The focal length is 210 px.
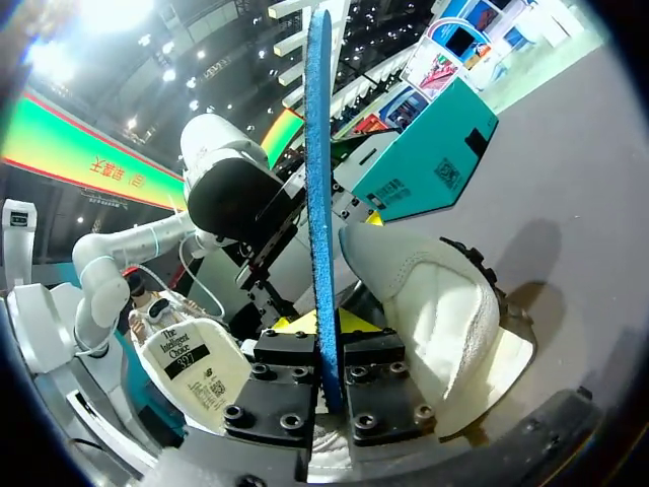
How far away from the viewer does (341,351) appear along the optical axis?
3.21 inches

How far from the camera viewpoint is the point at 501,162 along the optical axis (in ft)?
0.768

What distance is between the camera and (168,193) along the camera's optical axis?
494.5cm

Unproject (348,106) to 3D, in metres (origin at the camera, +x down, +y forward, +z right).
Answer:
(-4.816, 7.078, 0.713)

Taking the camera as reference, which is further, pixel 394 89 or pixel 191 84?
pixel 394 89

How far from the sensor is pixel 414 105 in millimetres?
6229

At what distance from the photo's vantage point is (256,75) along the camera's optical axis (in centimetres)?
489.6

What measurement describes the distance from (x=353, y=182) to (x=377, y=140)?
0.738m

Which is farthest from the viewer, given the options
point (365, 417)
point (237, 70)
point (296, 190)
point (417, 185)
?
point (237, 70)

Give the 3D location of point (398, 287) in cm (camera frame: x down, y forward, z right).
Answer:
(2.5, 9.4, 3.2)

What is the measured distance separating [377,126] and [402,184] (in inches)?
300.99

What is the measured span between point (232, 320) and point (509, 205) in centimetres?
288.3

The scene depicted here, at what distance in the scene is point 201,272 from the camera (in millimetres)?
2517

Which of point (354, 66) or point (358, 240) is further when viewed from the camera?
point (354, 66)

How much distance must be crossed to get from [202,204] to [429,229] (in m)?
0.318

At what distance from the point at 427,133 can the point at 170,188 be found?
6.827 m

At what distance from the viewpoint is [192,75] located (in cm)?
353.0

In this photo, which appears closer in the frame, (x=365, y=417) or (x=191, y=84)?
(x=365, y=417)

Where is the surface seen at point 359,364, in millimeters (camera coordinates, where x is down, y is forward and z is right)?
(51, 73, 12)

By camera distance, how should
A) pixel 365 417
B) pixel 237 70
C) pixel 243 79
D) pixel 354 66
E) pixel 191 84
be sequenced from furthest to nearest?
pixel 354 66 → pixel 243 79 → pixel 237 70 → pixel 191 84 → pixel 365 417

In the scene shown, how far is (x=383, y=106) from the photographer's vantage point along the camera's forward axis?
266.64 inches

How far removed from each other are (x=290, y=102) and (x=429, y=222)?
7.596m

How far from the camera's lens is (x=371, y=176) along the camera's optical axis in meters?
0.456
